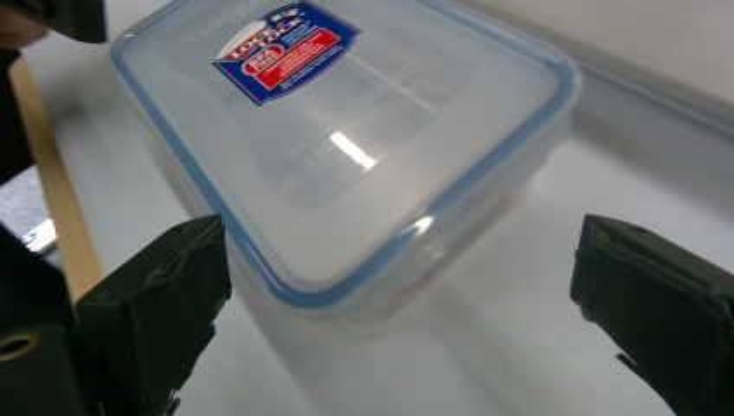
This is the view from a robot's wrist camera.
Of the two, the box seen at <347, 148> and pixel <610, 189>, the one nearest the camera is the box seen at <347, 148>.
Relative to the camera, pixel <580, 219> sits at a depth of 0.166 metres.
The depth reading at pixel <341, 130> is 0.129 metres.
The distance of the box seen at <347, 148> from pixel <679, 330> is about 0.095 metres.
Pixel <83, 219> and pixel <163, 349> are 0.214 metres apart.
